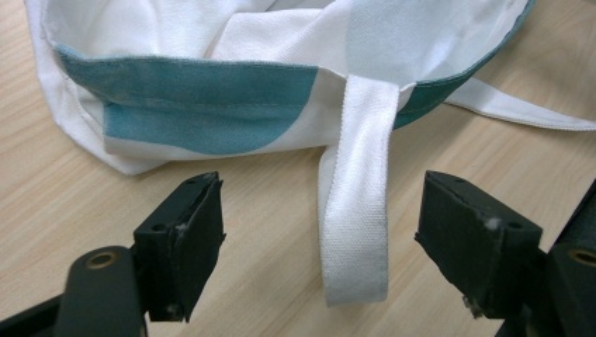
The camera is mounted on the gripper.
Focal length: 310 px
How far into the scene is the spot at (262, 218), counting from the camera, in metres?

0.166 m

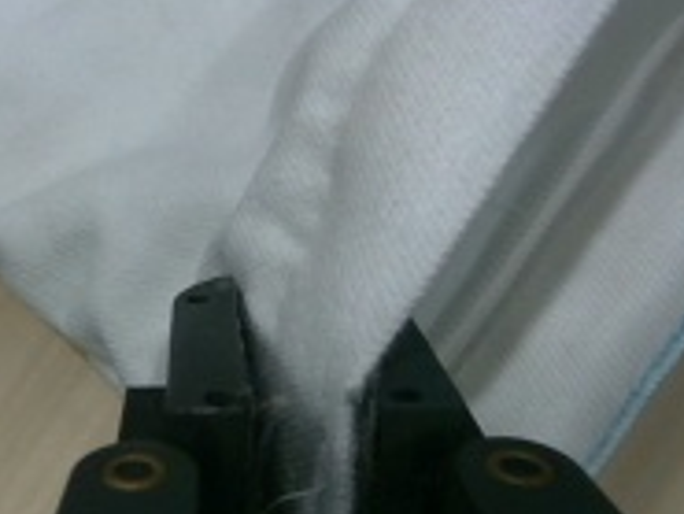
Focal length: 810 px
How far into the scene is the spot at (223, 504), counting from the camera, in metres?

0.078 m

